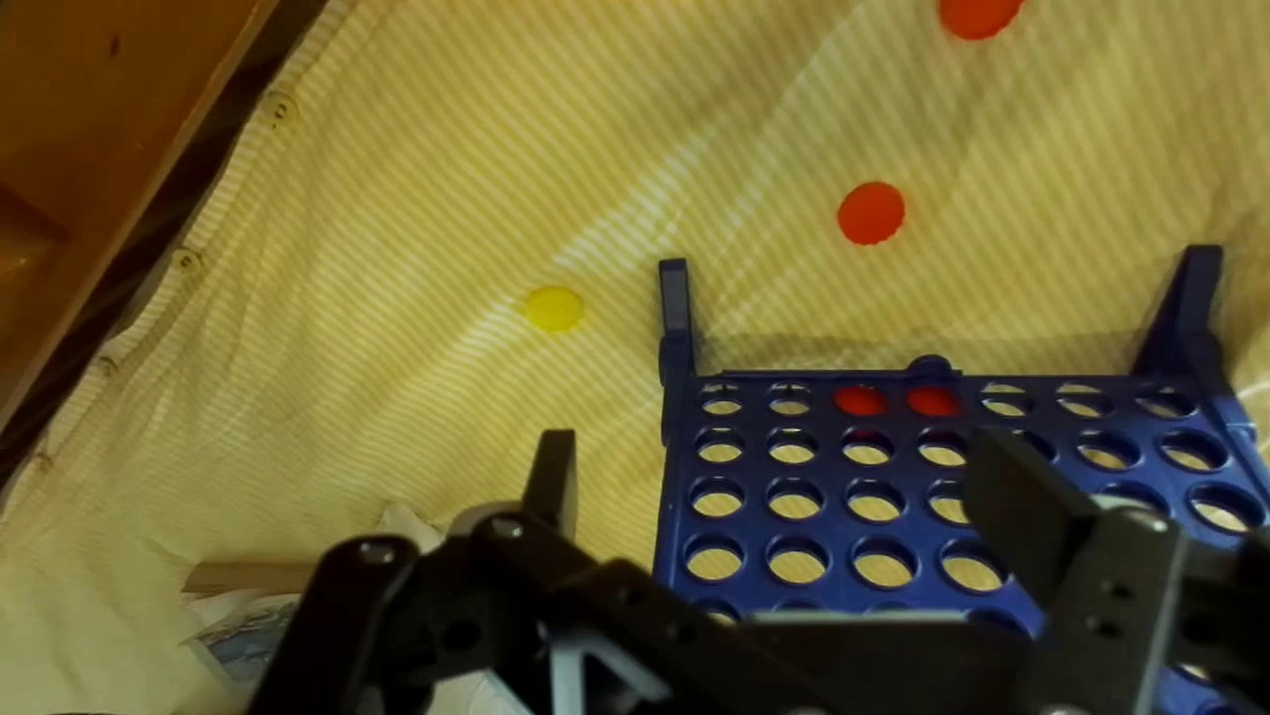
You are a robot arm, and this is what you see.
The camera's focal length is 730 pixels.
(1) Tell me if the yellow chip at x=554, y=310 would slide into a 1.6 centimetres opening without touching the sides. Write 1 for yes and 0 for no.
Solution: 0
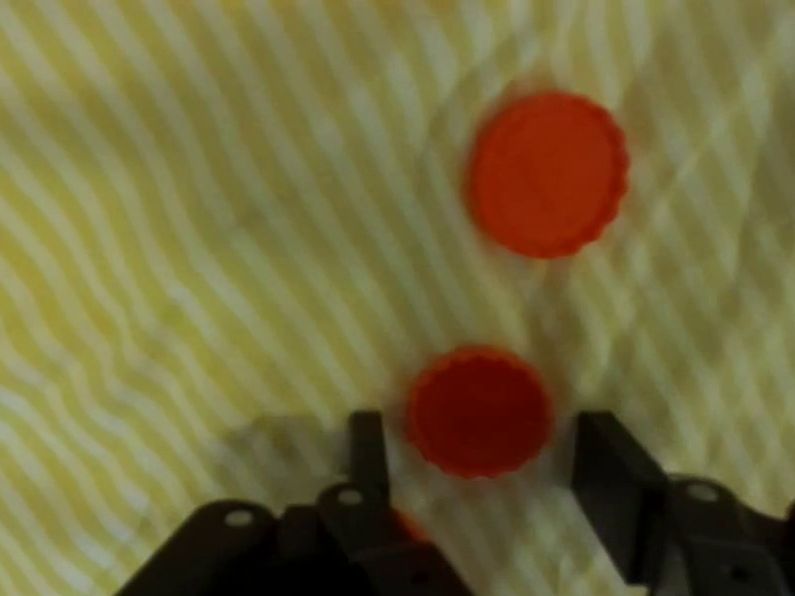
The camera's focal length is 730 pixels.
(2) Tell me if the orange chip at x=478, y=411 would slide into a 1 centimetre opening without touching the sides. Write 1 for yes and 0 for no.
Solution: 0
